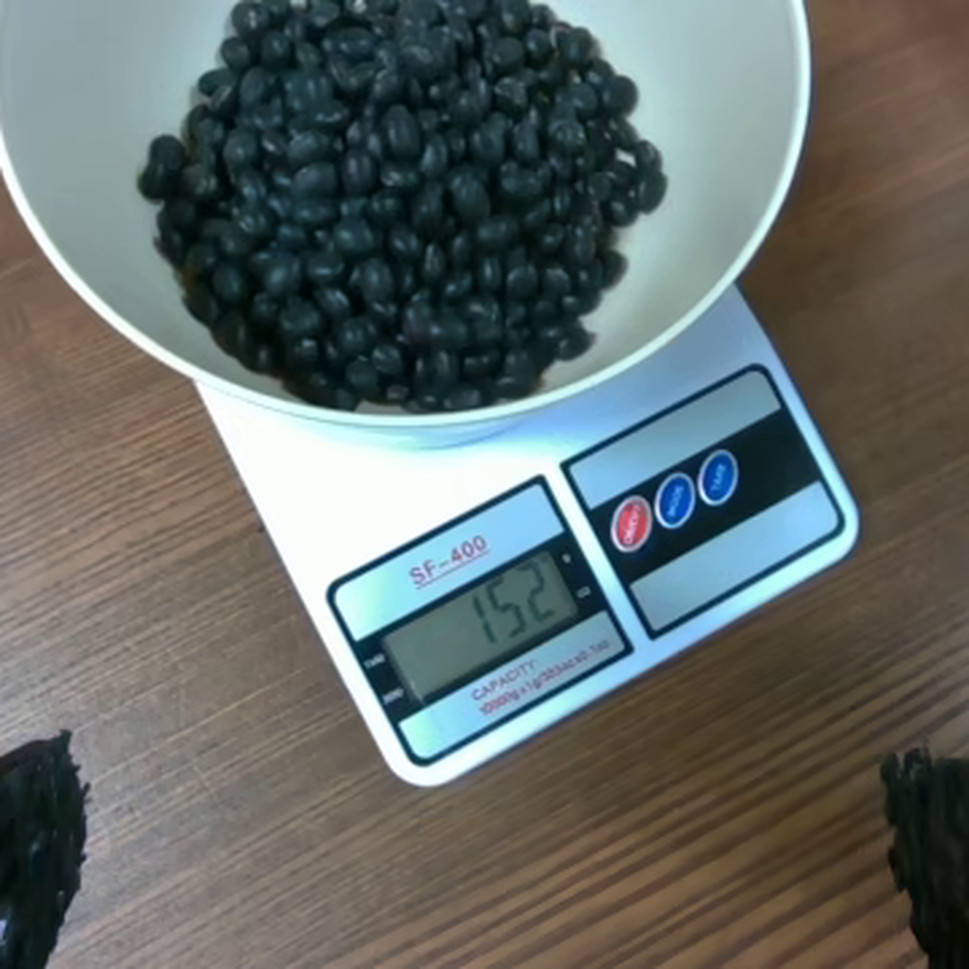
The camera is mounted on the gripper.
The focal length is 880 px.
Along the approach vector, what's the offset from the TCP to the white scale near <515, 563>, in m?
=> 0.138
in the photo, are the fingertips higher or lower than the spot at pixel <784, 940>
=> higher
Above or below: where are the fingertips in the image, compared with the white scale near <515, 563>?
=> below
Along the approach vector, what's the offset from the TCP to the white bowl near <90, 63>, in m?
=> 0.153
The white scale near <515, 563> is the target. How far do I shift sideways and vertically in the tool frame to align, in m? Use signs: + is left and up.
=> [-0.002, -0.054]
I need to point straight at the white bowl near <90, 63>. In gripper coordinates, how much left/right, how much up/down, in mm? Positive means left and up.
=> [97, 72]
